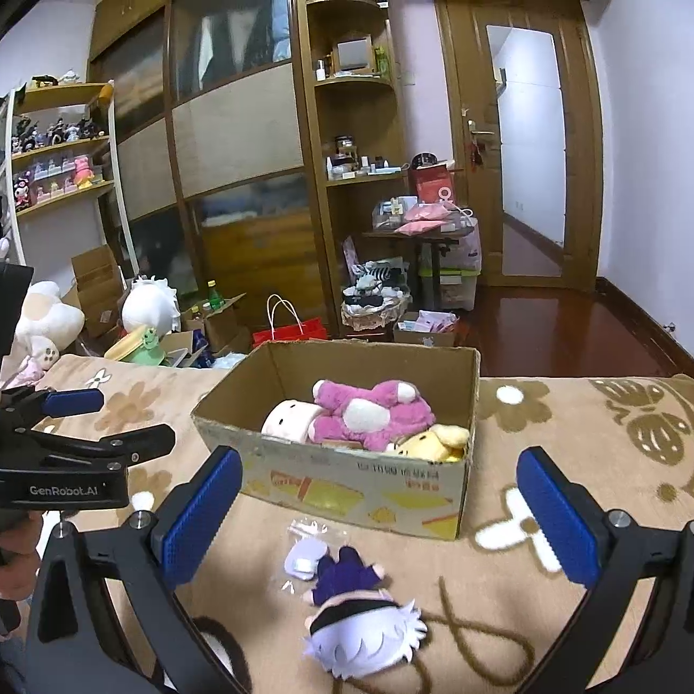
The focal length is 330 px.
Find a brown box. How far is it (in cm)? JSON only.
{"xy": [103, 302], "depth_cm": 92.1}
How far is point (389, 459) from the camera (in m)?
0.205
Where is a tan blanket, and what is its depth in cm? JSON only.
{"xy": [655, 449], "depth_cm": 26.9}
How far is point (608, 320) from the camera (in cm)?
150.3
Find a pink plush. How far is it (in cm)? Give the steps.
Location: (388, 413)
Opposite edges: (320, 416), (433, 415)
Span in the image = √((433 - 320)² + (416 - 415)²) = 113 px
Real span ≈ 10.8 cm
Depth = focal length × real span / span in the image = 330 × 10.8 / 113 = 31.5 cm
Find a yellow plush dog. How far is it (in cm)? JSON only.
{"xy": [441, 444], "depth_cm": 24.5}
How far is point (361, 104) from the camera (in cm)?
115.5
